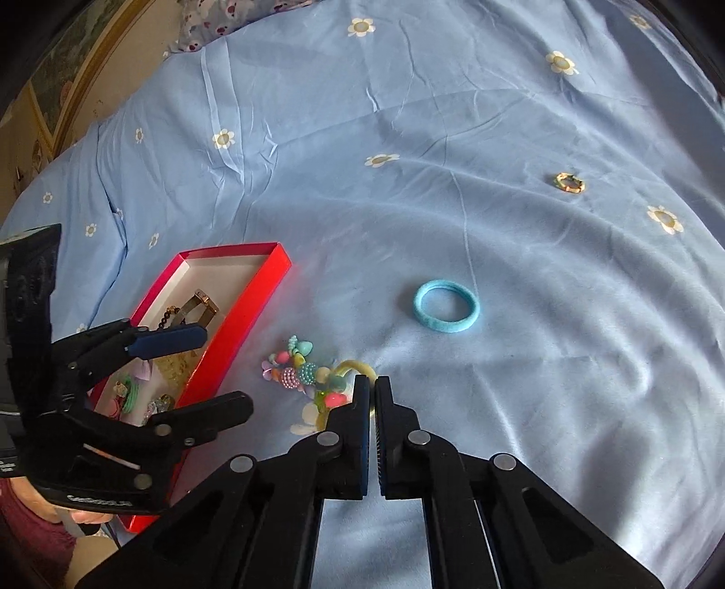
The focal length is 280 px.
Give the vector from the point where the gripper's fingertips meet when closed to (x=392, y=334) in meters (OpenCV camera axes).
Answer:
(0.014, -0.022, 0.038)

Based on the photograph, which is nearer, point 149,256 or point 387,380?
point 387,380

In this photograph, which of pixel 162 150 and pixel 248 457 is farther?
pixel 162 150

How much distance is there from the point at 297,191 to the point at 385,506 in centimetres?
35.1

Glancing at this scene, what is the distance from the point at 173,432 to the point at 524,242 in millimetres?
224

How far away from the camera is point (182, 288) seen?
30.8 cm

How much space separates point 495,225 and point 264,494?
0.21 m

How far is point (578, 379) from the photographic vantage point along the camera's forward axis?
0.353 feet

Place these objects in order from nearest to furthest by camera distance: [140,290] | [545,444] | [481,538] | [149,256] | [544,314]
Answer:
1. [481,538]
2. [545,444]
3. [544,314]
4. [140,290]
5. [149,256]

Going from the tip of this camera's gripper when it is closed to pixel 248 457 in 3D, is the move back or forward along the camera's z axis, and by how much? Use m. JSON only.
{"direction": "back", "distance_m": 0.061}

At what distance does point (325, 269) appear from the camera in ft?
0.74

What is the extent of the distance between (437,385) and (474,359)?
0.02m

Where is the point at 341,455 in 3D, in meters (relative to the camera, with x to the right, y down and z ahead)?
(-0.008, 0.044, 0.076)

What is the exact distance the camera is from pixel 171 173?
45.8 cm

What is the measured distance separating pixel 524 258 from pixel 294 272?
0.615ft

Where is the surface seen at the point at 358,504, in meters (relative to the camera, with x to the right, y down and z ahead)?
(-0.004, 0.091, 0.108)

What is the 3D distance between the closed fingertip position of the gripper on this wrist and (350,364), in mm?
25

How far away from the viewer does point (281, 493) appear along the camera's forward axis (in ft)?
0.19

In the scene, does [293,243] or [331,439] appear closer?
[331,439]

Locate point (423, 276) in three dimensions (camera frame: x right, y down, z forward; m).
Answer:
(0.037, -0.023, 0.182)

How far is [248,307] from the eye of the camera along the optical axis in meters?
0.21

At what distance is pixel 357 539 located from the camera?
0.10 metres

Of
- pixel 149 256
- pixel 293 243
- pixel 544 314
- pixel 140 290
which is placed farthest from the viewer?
pixel 149 256

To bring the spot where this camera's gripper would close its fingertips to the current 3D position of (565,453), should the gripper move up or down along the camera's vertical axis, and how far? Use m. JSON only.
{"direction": "down", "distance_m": 0.028}

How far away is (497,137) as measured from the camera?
264 millimetres

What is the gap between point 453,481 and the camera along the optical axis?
6.1cm

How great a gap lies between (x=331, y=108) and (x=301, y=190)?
0.17 metres
